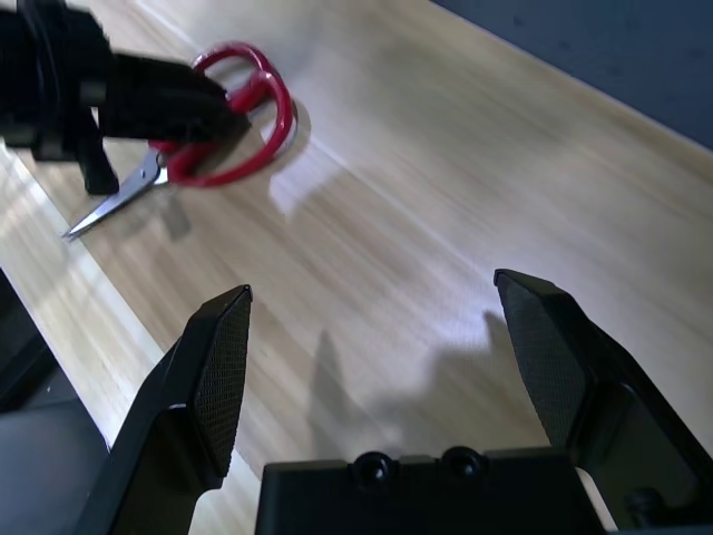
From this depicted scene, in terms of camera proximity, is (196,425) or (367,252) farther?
(367,252)

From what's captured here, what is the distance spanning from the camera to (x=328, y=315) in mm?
227

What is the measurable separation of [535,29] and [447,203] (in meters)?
0.094

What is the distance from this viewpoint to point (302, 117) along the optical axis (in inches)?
10.35

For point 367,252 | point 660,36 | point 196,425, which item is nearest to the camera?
point 196,425

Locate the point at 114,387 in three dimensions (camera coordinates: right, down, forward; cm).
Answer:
(-13.9, 7.0, 25.5)

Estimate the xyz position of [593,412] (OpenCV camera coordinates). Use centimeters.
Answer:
(4.6, 2.7, 8.2)

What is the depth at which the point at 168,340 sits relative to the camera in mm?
252

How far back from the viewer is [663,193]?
0.196 meters

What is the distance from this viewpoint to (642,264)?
19.2cm

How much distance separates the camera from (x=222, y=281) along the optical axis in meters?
0.250

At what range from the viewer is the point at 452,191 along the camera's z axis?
0.740 ft

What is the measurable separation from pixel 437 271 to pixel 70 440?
10.13 inches

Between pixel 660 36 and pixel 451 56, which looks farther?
pixel 451 56

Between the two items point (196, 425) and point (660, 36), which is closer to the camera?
point (196, 425)

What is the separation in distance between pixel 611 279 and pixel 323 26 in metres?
0.221

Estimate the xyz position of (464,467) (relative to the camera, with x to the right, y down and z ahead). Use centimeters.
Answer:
(1.7, 3.0, 6.5)

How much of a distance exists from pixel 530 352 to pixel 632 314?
0.112 meters

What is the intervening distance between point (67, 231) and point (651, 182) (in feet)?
1.135

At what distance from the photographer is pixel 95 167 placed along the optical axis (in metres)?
0.212

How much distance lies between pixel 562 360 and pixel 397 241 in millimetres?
142

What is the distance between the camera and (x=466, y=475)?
2.51 inches

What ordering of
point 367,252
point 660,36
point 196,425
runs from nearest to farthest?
point 196,425
point 660,36
point 367,252
